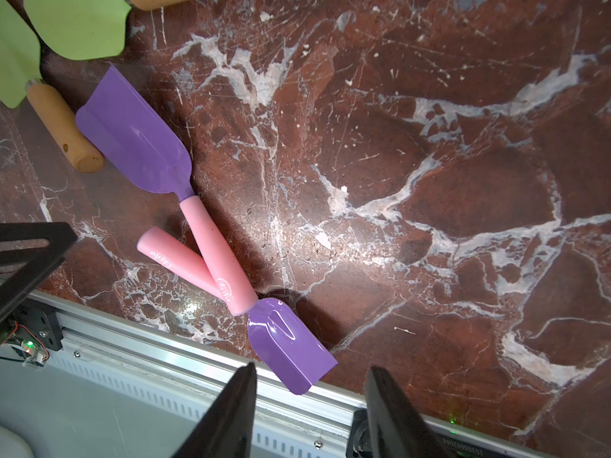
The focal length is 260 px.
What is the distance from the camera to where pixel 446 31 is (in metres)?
0.147

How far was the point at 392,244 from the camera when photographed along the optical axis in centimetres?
19.8

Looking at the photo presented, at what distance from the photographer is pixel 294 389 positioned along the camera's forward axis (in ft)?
0.823

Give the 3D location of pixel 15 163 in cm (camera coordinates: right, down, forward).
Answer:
(-31.2, -6.6, 28.3)

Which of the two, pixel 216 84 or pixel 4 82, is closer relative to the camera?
pixel 216 84

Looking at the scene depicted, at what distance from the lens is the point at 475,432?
23.3 cm

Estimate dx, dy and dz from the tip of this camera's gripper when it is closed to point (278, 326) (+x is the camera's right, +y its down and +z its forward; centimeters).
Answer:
(-2.8, 3.4, 14.8)

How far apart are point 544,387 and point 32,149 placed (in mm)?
514

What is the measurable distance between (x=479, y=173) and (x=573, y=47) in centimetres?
7.0

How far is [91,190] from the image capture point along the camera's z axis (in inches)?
10.47

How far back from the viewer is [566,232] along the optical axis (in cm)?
16.3

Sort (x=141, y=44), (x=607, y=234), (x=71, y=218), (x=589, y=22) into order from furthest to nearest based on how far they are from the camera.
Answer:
(x=71, y=218) → (x=141, y=44) → (x=607, y=234) → (x=589, y=22)

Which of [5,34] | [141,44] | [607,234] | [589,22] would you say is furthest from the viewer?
[5,34]

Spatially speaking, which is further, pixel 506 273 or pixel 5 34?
pixel 5 34

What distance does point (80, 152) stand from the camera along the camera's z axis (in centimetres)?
20.9

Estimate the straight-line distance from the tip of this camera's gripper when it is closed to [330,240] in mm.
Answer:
125

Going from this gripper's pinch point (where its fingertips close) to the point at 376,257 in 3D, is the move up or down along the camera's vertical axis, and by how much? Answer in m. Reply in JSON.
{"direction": "up", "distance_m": 0.030}

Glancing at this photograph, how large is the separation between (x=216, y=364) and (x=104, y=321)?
16.0cm

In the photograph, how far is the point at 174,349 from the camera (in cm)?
31.7

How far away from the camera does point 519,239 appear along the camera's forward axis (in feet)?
0.564

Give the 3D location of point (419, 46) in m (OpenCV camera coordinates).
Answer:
(0.068, -0.101, 0.153)

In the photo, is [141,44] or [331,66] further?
[141,44]

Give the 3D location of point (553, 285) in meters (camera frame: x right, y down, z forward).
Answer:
(0.172, 0.036, 0.175)

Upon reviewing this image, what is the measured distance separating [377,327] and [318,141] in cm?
15.5

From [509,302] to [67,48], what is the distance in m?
0.389

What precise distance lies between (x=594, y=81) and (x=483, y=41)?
0.200ft

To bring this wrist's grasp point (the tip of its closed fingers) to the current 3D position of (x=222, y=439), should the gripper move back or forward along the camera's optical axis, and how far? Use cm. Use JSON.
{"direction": "back", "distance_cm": 3.1}
